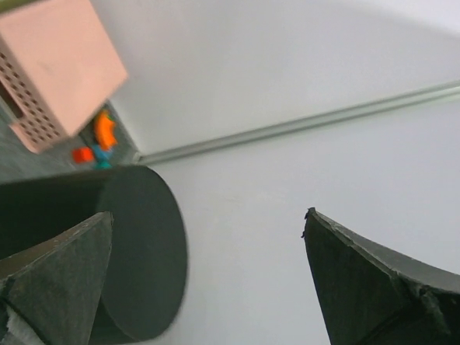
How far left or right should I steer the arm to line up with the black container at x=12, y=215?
7.8 in left.
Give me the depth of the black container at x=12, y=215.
Around 13.2 in.
